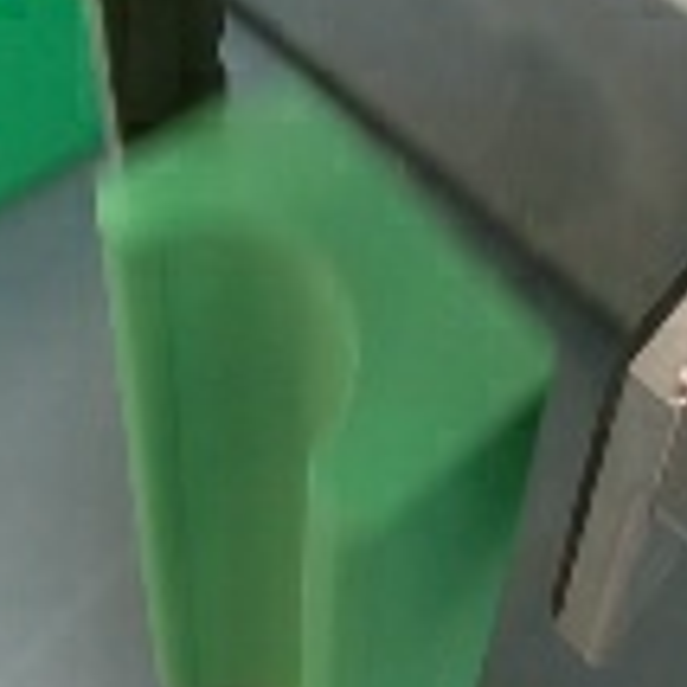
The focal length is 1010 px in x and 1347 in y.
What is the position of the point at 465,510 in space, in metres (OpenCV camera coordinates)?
(0.016, 0.016, 0.128)

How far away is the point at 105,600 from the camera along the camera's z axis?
0.22 meters

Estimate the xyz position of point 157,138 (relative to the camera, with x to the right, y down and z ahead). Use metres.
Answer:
(-0.027, -0.022, 0.150)

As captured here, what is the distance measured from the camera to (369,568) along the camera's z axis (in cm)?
11.8

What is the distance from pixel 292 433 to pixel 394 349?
3.5cm

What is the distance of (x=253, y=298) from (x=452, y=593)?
0.140 feet

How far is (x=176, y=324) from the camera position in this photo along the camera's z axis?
150 mm

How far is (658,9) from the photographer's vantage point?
26.9 cm

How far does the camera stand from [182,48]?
0.15 meters

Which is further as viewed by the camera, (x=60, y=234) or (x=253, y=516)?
(x=60, y=234)

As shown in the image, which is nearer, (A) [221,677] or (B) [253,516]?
(B) [253,516]

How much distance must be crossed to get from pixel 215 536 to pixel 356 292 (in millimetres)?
60

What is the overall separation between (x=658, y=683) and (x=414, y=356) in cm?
12.2

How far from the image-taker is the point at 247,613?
19.0 centimetres

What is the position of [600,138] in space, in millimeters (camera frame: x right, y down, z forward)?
(67, -40, 273)

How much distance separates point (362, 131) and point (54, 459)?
127 millimetres

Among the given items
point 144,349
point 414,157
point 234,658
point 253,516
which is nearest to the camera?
point 144,349

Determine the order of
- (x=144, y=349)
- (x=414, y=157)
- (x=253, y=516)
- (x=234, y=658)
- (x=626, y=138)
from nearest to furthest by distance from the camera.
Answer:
(x=144, y=349) → (x=253, y=516) → (x=234, y=658) → (x=626, y=138) → (x=414, y=157)

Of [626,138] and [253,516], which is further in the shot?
[626,138]

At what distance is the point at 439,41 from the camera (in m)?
0.30

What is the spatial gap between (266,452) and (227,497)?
13 millimetres

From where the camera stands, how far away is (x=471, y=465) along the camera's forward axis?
0.12m

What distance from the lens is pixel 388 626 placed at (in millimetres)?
131
